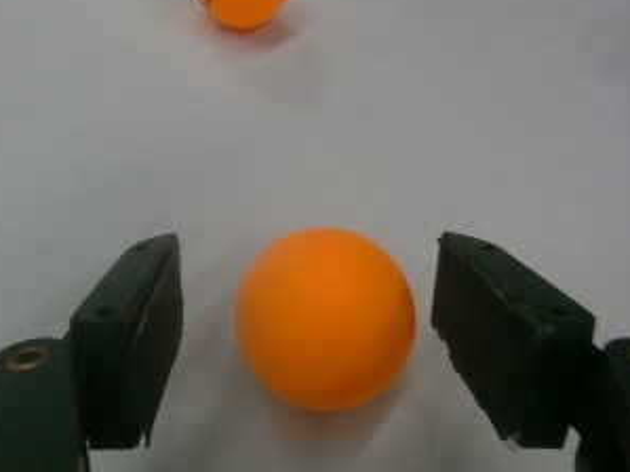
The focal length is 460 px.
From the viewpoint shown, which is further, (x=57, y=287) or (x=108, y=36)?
(x=108, y=36)

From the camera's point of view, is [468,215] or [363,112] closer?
[468,215]

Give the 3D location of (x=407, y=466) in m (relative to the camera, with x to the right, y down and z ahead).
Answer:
(0.022, 0.055, 0.111)

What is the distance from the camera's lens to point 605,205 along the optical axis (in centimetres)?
17.2

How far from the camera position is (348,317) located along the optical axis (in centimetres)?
8.9

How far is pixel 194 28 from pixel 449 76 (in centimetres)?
11.2

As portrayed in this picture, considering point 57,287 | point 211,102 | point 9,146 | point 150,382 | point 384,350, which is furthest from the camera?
point 211,102

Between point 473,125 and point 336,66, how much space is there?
60mm

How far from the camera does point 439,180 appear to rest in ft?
0.545

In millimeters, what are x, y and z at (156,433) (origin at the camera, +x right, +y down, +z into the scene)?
(-37, 47, 104)

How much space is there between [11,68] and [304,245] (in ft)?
0.486

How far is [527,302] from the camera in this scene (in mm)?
73

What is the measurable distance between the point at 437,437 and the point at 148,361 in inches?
3.06

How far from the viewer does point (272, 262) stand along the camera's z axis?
96 mm

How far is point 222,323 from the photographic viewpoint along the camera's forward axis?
4.81 inches

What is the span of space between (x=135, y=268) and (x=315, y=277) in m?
0.034

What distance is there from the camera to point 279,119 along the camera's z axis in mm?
171

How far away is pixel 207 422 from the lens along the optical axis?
0.352 feet

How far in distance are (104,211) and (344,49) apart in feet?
0.415

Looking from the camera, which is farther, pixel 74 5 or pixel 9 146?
pixel 74 5

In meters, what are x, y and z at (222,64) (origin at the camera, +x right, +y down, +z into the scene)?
(-0.038, -0.070, 0.184)

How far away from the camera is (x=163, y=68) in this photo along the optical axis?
0.177 m

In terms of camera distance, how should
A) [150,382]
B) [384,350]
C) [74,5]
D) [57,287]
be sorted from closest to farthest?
1. [150,382]
2. [384,350]
3. [57,287]
4. [74,5]
